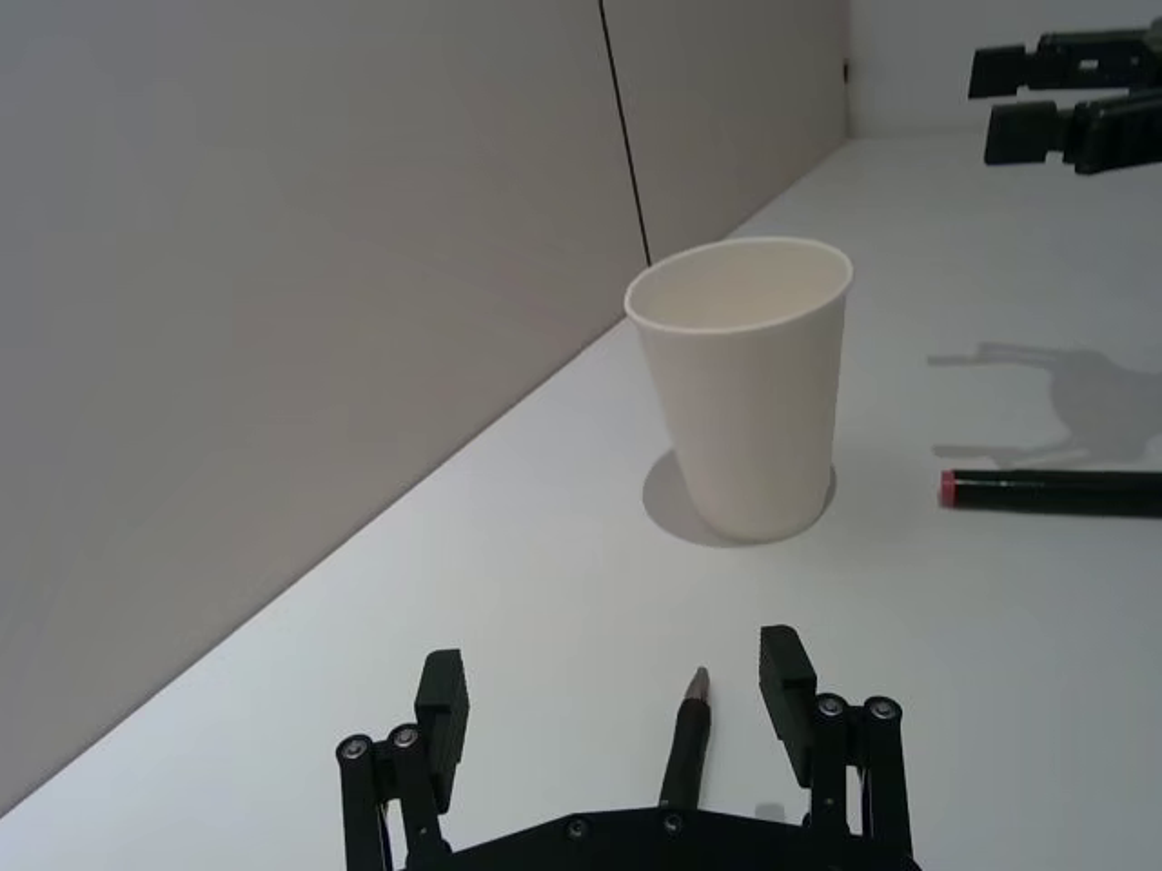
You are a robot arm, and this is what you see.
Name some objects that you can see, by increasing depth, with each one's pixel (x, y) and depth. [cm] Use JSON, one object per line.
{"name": "black pen", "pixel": [681, 781], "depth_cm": 22.4}
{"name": "white paper cup", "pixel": [741, 340], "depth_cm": 25.3}
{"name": "black pen", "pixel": [1122, 494], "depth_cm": 28.6}

